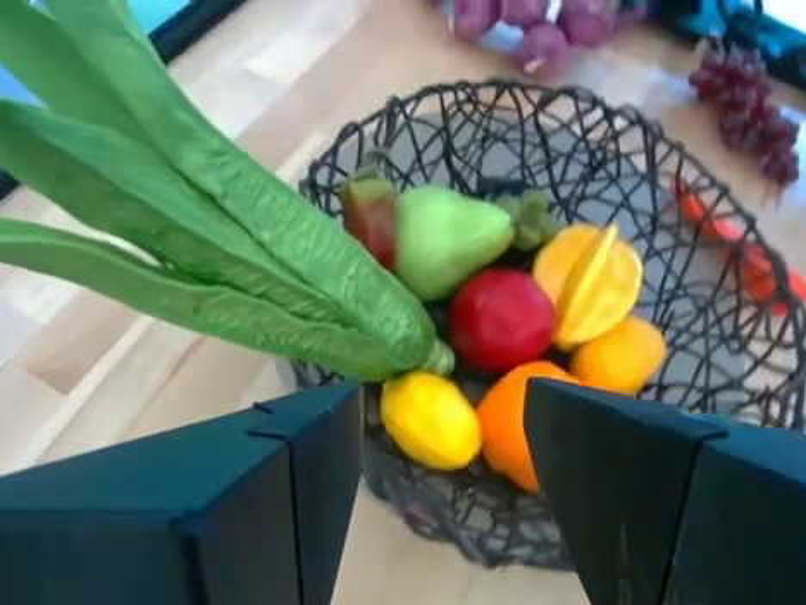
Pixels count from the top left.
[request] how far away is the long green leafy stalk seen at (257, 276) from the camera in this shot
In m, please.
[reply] 0.212 m
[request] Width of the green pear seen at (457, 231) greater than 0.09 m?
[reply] no
